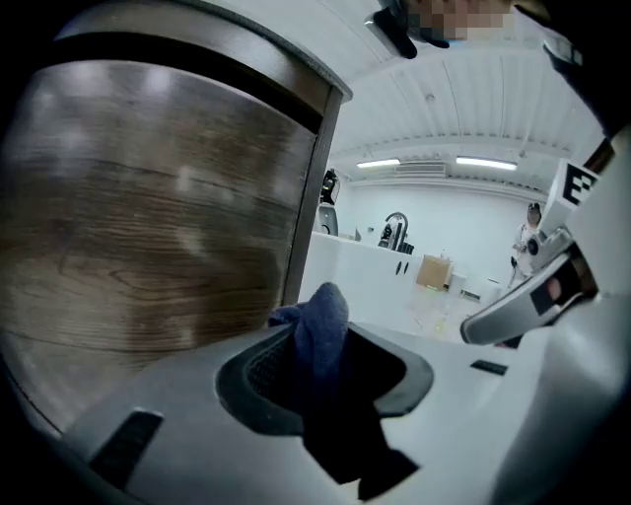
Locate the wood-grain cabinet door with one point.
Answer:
(148, 217)

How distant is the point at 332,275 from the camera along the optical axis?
549 mm

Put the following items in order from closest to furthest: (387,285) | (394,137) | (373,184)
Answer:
(387,285) → (394,137) → (373,184)

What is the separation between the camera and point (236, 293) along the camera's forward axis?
11.4 centimetres

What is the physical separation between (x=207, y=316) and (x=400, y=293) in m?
1.465

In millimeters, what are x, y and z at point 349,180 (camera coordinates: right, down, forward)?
(1113, -2573, 4907)

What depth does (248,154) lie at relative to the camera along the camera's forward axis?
3.63 inches

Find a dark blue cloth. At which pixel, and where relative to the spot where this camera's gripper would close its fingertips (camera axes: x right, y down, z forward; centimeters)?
(324, 321), offset (-0.4, -1.5, -3.0)

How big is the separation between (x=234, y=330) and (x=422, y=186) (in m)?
4.785

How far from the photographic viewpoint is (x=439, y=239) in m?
3.148

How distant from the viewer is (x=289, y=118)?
0.102 metres

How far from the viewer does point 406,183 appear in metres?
3.721

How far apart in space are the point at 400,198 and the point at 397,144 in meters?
1.659

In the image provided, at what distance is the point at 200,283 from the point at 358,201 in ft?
17.589

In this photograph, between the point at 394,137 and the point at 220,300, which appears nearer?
the point at 220,300

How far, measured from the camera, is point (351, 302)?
0.692 meters

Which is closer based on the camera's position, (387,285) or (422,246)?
(387,285)

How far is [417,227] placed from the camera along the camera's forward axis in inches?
139.91

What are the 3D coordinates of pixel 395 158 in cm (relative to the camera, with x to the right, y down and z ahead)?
(181.0, -220.2, 290.5)
